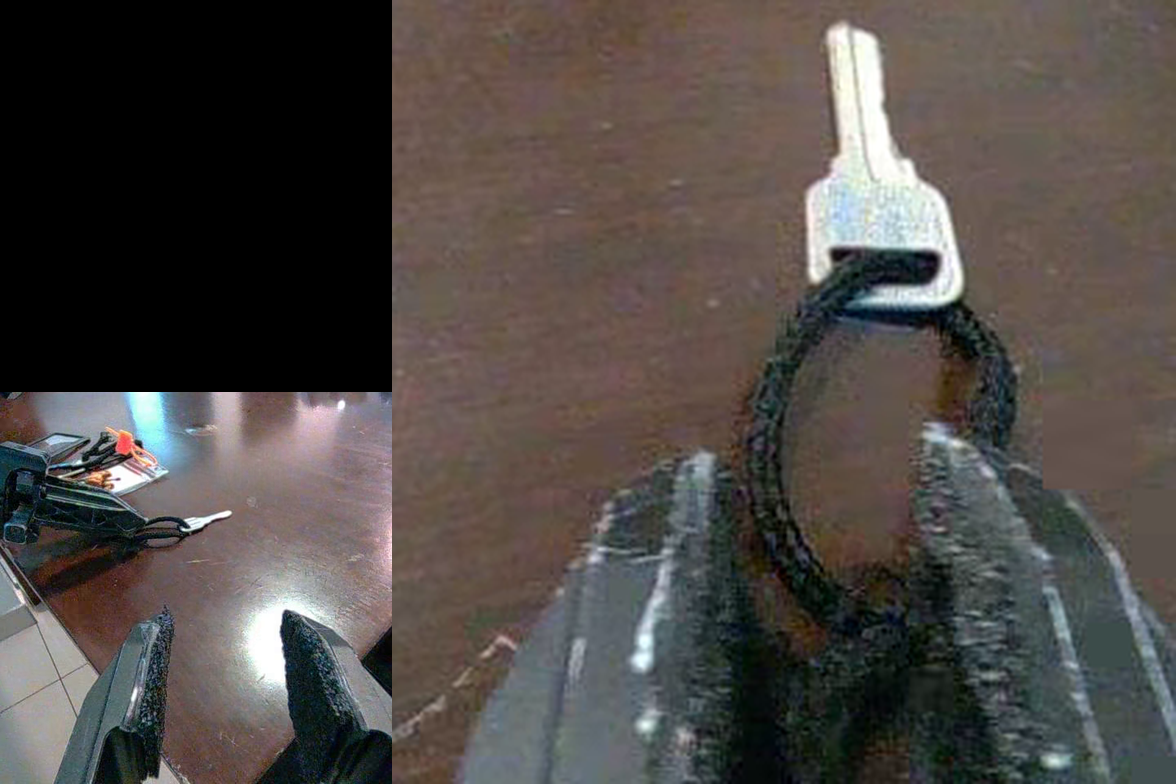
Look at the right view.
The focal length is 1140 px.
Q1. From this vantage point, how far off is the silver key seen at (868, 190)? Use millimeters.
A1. ~140 millimeters

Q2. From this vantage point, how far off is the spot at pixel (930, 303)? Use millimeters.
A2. ~134 millimeters

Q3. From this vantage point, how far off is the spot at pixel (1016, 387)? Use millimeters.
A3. ~133 millimeters

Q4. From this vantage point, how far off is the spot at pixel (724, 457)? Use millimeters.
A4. ~121 millimeters

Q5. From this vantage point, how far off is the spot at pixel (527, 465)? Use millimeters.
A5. ~116 millimeters

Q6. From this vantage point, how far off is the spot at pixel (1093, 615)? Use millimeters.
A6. ~80 millimeters

